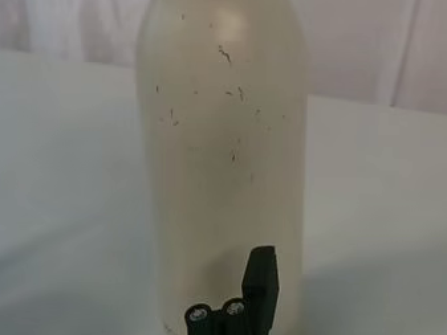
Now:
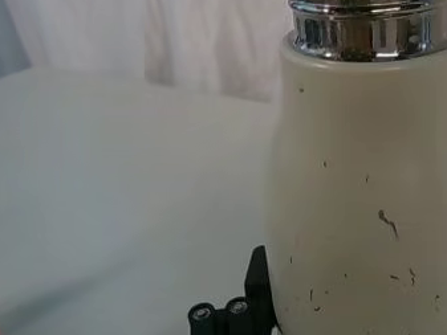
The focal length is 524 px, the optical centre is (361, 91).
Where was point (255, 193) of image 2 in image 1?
[120, 138]
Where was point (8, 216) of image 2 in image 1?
out of view
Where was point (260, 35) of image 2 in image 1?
[126, 4]
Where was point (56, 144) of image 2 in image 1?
out of view
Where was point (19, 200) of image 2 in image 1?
out of view
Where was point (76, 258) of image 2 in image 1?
out of view
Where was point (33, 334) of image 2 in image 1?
out of view
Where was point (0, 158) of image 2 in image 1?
out of view
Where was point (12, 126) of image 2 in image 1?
out of view
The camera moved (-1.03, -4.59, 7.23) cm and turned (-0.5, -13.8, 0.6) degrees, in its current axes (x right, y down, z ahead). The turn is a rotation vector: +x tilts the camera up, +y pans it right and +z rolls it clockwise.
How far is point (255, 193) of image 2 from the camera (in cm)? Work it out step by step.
In image 1: (120, 138)
Lens distortion: small
With the camera's turn undone = (120, 138) rotated by (0.5, 13.8, -0.6) degrees = (261, 132)
Shift in y = 132 - 193 = -61 px
Pixels from centre = 132 - 91 = 41 px
Depth = (focal length * move down - pixels from centre * move ahead) / shift = (524 * (-4.59) - 41 * 7.23) / (-61) = (-2405.16 - 296.43) / (-61) = -2701.59 / (-61) = 44.3 cm
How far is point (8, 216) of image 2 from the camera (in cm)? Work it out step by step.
In image 1: out of view, so can't triangulate
Depth by eye: about 41.9 cm
